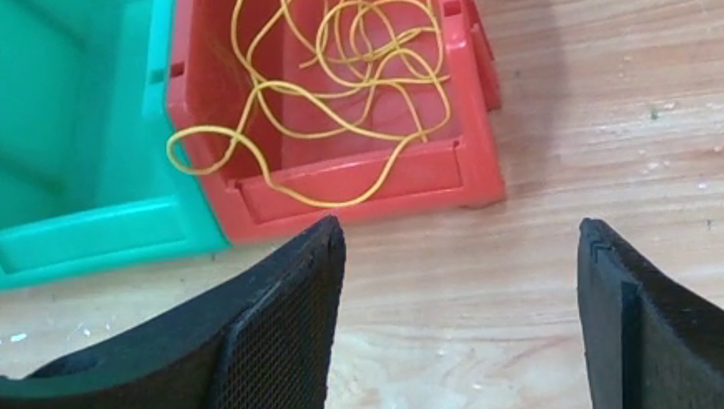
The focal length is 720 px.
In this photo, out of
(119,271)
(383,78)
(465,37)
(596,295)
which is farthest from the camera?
(119,271)

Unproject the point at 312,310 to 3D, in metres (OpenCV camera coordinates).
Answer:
(-0.008, 0.018, 0.126)

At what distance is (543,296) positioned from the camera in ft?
0.95

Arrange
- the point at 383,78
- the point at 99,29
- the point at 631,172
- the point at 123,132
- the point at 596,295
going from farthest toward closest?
the point at 99,29
the point at 123,132
the point at 383,78
the point at 631,172
the point at 596,295

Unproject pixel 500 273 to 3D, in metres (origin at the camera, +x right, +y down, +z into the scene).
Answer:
(0.059, 0.029, 0.300)

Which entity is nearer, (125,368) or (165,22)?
(125,368)

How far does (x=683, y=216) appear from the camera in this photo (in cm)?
27.7

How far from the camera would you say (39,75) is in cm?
39.6

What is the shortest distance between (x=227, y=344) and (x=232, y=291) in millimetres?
20

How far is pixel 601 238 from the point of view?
0.416ft

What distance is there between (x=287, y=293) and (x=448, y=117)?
21.3 centimetres

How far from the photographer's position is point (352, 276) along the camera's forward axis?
12.84 inches

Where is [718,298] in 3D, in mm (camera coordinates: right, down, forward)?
(138, 37, 262)

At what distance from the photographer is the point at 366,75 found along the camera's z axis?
1.157 feet

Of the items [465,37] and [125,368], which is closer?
[125,368]

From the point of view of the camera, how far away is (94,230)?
33.2 cm

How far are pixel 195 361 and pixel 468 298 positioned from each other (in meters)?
0.23

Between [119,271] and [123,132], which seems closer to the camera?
[119,271]

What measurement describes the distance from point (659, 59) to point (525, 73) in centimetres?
6.2

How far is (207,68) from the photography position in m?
0.30

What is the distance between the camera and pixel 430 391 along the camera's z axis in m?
0.30

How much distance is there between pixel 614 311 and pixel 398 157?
18.7 centimetres

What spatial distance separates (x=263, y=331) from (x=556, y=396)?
20.4 cm
